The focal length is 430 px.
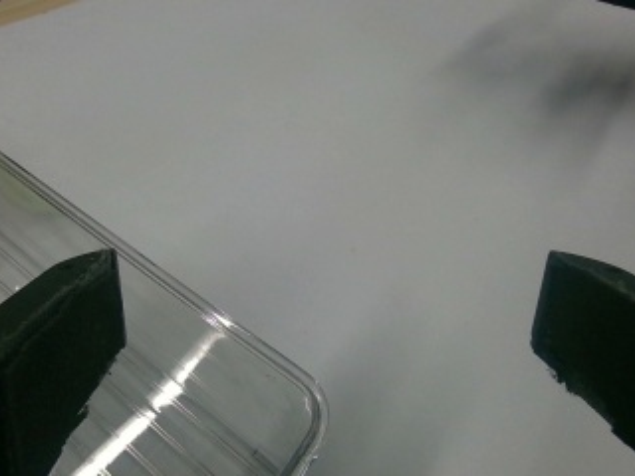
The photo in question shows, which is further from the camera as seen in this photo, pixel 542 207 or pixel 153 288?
pixel 542 207

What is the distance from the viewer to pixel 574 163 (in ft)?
0.922

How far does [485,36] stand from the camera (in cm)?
38.8

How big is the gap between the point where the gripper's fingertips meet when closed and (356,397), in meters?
0.080

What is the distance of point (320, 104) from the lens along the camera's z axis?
0.958 feet

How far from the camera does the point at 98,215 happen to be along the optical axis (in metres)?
0.207

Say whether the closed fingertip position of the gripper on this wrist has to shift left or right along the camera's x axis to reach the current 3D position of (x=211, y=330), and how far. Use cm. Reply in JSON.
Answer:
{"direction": "left", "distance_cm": 4.6}

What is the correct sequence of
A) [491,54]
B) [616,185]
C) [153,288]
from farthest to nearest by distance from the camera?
[491,54], [616,185], [153,288]

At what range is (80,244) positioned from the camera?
19.4 cm

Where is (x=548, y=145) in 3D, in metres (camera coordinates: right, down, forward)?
(0.150, -0.060, 0.290)

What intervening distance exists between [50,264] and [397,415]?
161 millimetres

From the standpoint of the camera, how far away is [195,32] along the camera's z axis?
0.340m

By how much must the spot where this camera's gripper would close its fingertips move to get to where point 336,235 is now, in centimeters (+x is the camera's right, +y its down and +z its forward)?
(0.6, -0.4, 10.6)

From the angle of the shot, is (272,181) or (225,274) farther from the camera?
(272,181)

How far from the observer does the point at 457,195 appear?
0.812ft

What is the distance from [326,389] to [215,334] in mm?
50

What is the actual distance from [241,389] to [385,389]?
0.183ft

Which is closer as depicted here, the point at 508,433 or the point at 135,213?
the point at 508,433

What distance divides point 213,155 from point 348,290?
11.3 cm

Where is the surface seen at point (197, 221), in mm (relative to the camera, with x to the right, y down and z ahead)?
(-60, -8, 212)

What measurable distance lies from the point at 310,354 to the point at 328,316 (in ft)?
0.064

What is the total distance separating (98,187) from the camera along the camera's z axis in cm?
21.8

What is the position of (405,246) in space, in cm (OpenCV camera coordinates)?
(4.3, 0.5, 21.8)

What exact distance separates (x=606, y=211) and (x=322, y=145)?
6.56 inches

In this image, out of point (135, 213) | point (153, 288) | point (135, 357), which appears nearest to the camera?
point (135, 357)

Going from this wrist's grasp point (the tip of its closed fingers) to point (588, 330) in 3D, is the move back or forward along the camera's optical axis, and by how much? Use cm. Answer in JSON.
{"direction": "back", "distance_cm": 3.3}

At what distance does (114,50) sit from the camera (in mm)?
309
